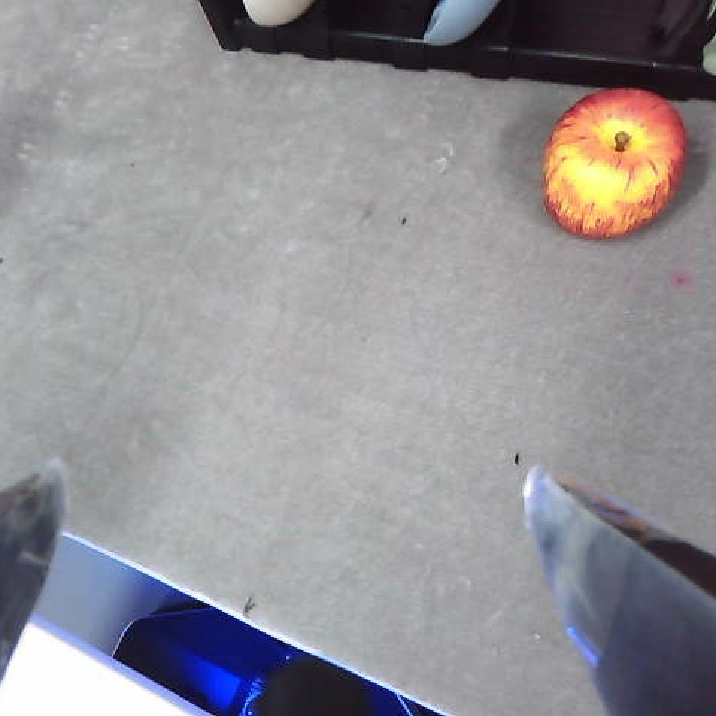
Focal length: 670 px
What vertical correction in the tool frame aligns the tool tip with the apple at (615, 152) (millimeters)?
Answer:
up by 45mm
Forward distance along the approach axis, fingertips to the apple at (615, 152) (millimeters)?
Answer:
235mm
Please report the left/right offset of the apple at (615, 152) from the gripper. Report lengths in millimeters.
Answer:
right by 157mm
